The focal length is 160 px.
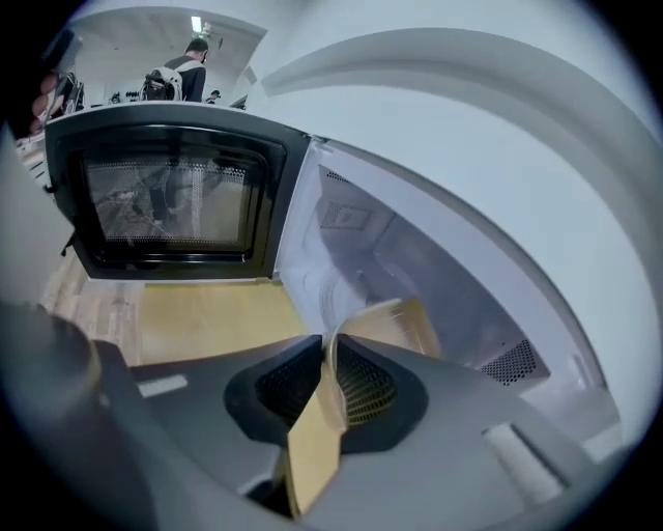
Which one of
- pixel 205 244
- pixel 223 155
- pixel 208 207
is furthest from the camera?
pixel 205 244

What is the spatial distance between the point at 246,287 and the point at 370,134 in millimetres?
285

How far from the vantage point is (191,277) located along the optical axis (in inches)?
7.90

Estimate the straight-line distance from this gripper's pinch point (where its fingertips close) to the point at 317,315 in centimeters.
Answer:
13.9

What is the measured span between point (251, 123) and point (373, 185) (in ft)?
0.443

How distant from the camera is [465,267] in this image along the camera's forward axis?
78mm

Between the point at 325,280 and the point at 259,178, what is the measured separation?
19.7 centimetres

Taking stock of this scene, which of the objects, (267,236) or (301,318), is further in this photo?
(301,318)

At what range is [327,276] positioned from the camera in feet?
0.985

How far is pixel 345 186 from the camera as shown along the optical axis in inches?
9.14

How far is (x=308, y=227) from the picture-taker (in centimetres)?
23.8

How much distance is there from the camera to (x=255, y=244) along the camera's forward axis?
0.728 feet

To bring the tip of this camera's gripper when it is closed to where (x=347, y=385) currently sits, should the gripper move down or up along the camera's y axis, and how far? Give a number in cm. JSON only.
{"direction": "down", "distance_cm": 3.2}

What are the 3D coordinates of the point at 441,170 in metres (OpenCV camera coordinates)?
(0.070, -0.058, 0.079)

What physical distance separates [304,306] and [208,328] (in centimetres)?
15.3

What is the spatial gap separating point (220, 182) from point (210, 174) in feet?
0.046

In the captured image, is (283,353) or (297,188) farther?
(297,188)

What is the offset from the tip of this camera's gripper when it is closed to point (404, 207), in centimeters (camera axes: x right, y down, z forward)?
(5.9, -9.2, -0.3)

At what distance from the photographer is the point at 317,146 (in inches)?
6.09

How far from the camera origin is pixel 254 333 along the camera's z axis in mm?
217

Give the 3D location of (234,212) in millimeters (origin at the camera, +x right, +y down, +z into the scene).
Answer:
(-130, -67, 186)

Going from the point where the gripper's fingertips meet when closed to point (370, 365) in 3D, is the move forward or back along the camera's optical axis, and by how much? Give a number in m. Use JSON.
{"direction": "back", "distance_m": 0.034}

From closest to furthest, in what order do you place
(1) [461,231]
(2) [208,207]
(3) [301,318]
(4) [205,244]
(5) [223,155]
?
(1) [461,231] < (5) [223,155] < (2) [208,207] < (4) [205,244] < (3) [301,318]

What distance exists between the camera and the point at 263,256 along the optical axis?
0.243m

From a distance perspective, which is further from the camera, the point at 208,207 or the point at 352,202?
the point at 352,202

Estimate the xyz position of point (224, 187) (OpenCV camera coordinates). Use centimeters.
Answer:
(-12.9, -9.0, 15.7)

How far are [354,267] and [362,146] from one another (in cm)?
26.3
